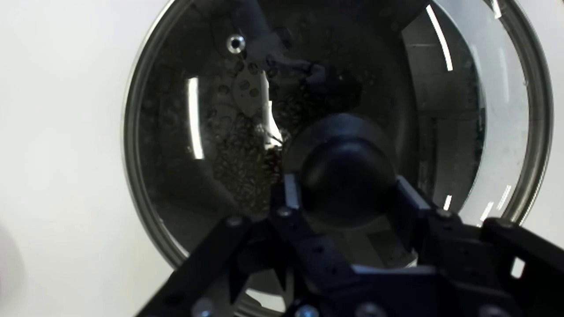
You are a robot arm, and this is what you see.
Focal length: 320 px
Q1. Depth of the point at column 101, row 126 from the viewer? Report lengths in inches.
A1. Approximately 13.0 in.

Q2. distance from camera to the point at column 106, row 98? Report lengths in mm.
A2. Around 323 mm.

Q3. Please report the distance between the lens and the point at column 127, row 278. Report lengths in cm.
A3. Maybe 38.2 cm.

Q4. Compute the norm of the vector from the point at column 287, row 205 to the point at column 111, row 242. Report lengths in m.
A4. It's about 0.313 m.

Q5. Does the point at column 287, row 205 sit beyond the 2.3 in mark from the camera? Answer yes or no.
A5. yes

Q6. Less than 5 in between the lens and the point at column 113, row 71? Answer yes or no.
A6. no

